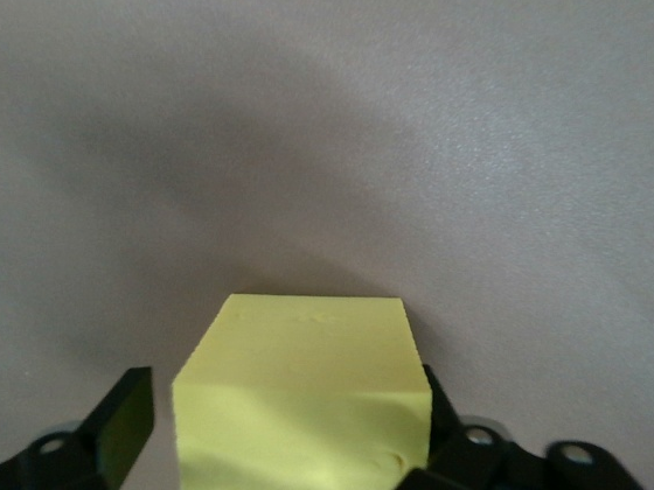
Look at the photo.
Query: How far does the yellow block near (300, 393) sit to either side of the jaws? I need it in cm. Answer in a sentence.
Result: I'd say 0.8 cm right.
